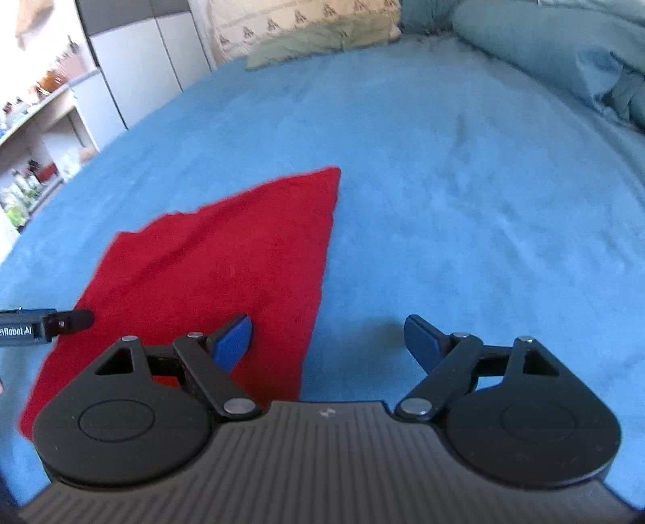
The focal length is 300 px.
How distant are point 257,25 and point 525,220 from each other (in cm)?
166.7

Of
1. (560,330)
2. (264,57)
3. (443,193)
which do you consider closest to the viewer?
(560,330)

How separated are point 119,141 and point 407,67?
80.4cm

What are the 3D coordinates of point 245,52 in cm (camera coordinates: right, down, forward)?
(-45.3, -112.5, 133.6)

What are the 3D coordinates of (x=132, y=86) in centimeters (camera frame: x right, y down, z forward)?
(-88.0, -76.0, 97.7)

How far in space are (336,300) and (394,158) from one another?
6.82 inches

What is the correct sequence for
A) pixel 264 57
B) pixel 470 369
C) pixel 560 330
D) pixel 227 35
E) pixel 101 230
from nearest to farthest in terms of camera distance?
pixel 470 369 < pixel 560 330 < pixel 101 230 < pixel 264 57 < pixel 227 35

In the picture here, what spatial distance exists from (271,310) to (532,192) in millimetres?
221

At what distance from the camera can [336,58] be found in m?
0.811

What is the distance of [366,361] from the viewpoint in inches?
5.60

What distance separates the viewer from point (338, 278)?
182 mm

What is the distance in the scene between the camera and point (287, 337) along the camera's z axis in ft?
0.455

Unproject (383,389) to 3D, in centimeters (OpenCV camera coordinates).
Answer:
(2.7, 6.4, 13.0)

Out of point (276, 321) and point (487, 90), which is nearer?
point (276, 321)

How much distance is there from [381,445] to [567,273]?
174 mm

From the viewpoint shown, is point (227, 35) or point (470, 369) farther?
point (227, 35)

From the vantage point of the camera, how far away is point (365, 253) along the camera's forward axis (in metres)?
0.194

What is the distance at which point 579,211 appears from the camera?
6.89 inches

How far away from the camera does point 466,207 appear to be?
207 mm

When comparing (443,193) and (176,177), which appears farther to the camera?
(176,177)

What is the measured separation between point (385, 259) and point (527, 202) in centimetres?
13.0

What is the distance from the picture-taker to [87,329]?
15.6 centimetres

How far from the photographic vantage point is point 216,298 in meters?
0.159
